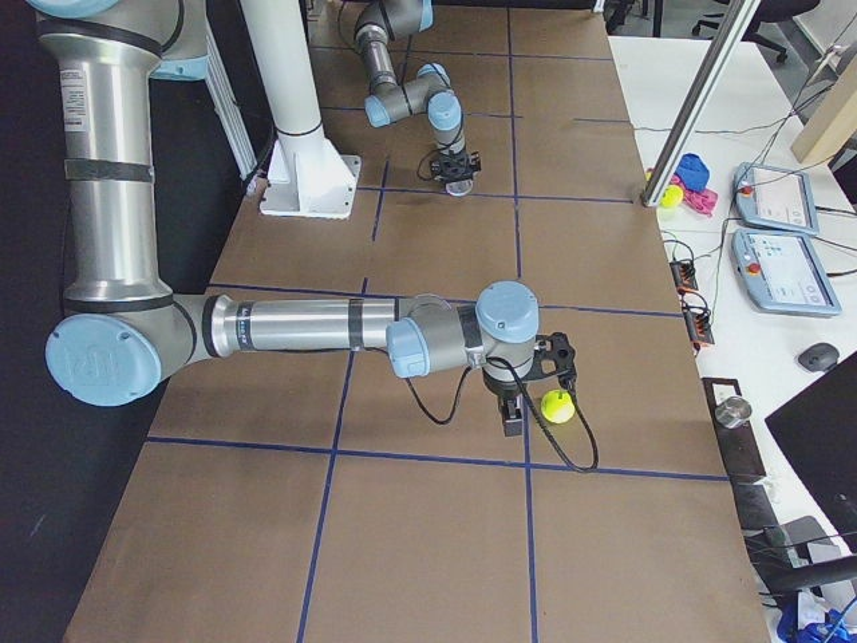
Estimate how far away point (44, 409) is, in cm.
86.2
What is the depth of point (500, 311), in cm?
59.2
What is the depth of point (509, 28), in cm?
206.1
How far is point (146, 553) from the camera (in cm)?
91.2
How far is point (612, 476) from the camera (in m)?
0.99
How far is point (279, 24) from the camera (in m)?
1.05
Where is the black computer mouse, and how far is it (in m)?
(821, 355), 1.251 m
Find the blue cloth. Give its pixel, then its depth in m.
(692, 172), 1.661 m
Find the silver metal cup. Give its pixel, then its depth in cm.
(731, 411), 107.8 cm
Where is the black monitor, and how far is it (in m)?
(817, 427), 0.882 m
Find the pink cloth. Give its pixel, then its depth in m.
(705, 201), 1.571 m
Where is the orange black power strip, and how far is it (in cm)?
(698, 320), 128.6 cm
